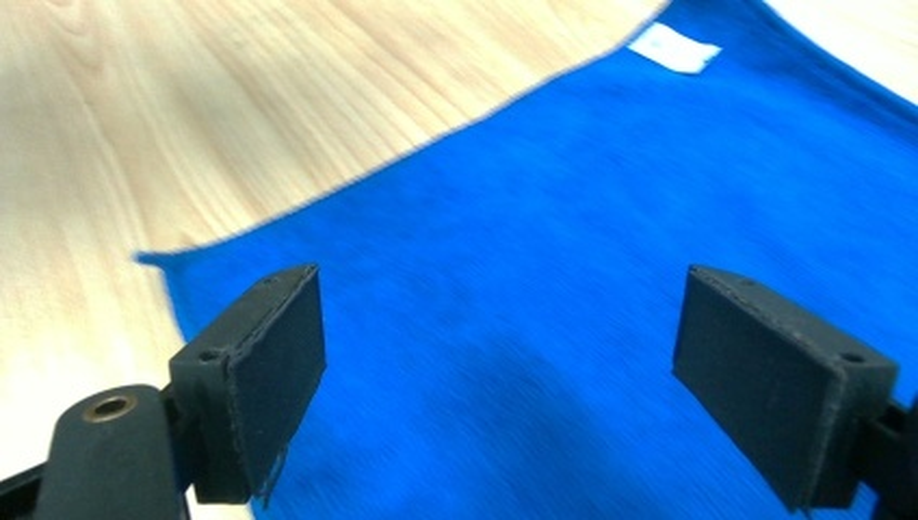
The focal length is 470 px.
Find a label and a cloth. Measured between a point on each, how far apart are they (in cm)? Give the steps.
Label: pixel (674, 46), depth ~ 24.3 cm
Cloth: pixel (542, 269), depth ~ 17.3 cm
Difference across the image ~ 14.1 cm
Depth difference = 24.3 - 17.3 = 7.0 cm
Straight-line distance = sqrt(difference across the image**2 + depth difference**2) = sqrt(14.1**2 + 7.0**2) = 15.7 cm
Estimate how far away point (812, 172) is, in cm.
19.4
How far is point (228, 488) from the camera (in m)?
0.068
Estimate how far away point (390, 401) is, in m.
0.149
